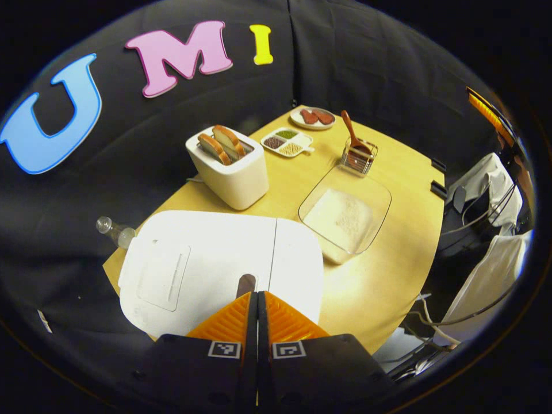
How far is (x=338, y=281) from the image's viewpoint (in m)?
0.375

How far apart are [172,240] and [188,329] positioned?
139mm

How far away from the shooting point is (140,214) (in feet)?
1.631

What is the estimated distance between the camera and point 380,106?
88.9cm

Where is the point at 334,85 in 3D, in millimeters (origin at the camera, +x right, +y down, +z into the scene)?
(408, -887, 903)

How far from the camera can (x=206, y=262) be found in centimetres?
20.4

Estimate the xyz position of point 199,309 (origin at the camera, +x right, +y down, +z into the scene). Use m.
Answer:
(-0.085, 0.135, 0.169)

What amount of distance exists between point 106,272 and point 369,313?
0.776 metres

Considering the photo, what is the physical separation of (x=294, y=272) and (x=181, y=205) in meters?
0.436

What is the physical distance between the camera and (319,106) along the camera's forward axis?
0.960m

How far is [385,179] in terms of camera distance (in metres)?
0.550

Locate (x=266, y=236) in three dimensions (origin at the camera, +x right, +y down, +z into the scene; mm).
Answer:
(-12, 42, 228)

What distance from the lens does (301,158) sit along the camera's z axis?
1.942ft

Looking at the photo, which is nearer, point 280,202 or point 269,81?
point 280,202

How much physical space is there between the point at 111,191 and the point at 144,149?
0.175m

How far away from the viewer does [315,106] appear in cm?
92.1

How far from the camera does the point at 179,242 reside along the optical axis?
219 millimetres

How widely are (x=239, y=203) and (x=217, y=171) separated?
0.127 meters

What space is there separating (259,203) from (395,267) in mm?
422

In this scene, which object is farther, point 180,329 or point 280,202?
point 280,202

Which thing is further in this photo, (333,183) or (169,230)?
(333,183)

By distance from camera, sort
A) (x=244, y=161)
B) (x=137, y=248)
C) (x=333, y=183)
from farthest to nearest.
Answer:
(x=333, y=183) → (x=244, y=161) → (x=137, y=248)

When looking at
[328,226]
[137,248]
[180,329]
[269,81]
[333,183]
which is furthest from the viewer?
[269,81]
